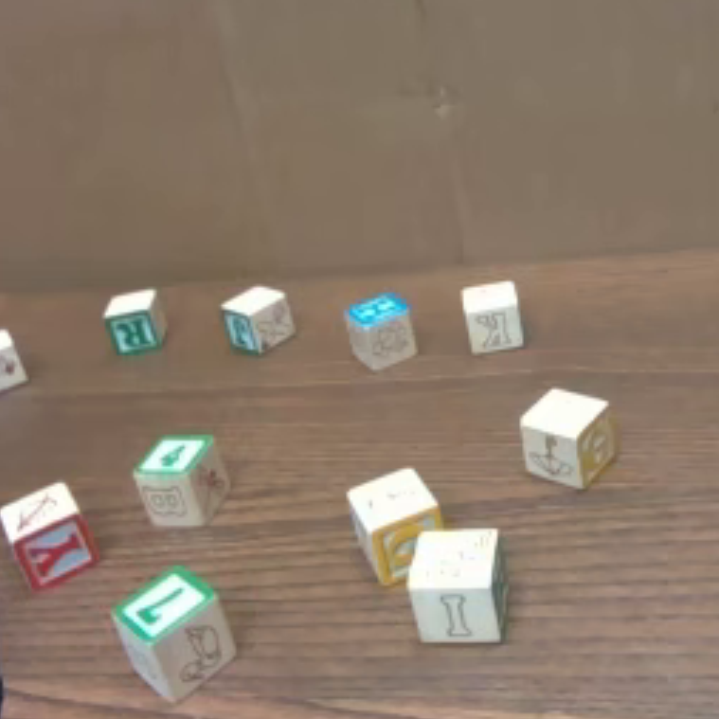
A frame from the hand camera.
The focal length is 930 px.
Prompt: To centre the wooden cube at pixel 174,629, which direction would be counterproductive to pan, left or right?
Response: right

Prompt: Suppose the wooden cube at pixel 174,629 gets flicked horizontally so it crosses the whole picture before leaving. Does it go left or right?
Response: right

